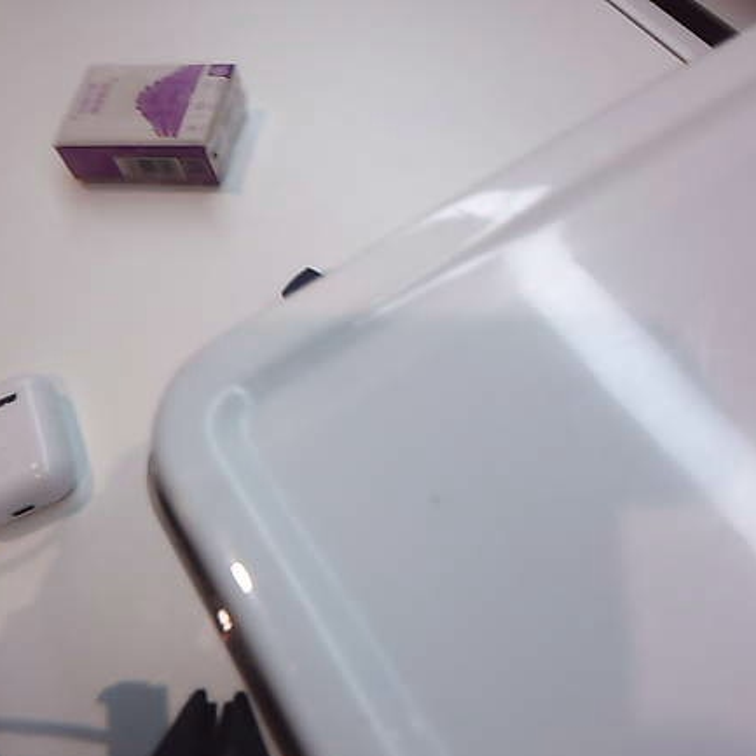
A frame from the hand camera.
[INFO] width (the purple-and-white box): 56 millimetres
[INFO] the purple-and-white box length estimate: 82 millimetres
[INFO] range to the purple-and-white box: 353 millimetres
